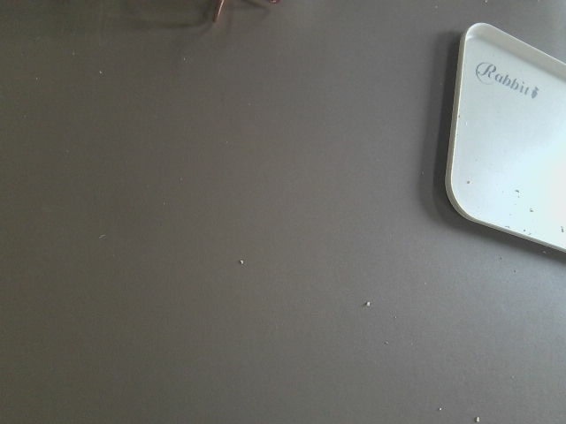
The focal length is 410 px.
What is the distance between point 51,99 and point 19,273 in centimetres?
12.2

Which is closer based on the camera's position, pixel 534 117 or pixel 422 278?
pixel 422 278

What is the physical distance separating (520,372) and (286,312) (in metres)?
0.238

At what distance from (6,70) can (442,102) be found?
0.373 metres

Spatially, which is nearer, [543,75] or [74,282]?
[74,282]

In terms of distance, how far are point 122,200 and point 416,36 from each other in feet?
1.072

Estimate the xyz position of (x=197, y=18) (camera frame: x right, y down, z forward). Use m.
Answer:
(-0.071, -0.162, 0.339)

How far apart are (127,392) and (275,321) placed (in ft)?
0.364

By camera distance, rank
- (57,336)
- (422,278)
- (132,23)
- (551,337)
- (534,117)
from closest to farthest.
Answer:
(57,336) → (132,23) → (422,278) → (551,337) → (534,117)

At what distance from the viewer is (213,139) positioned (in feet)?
1.062

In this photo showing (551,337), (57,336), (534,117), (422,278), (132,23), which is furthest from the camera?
(534,117)

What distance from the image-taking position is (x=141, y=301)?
0.283 metres

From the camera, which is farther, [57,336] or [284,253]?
[284,253]

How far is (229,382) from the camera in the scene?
0.960 ft

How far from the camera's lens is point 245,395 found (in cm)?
29.5

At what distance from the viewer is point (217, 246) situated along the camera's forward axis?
308 millimetres

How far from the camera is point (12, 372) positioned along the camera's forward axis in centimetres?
25.1

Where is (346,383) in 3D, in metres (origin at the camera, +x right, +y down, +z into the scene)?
(0.049, 0.133, 0.322)

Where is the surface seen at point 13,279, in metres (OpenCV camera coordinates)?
(-0.172, 0.042, 0.261)

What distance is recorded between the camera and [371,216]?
1.176 feet

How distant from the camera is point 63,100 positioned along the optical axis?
29.2 cm

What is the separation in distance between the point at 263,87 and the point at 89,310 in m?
0.217

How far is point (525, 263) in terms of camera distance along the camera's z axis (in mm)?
408
